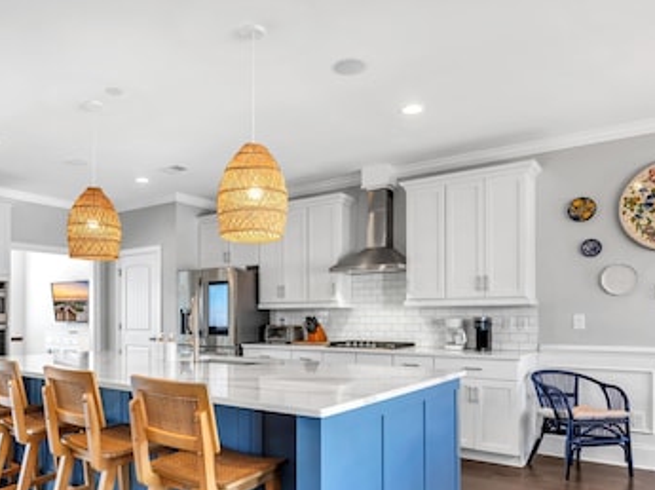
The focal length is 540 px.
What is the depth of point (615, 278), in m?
4.38
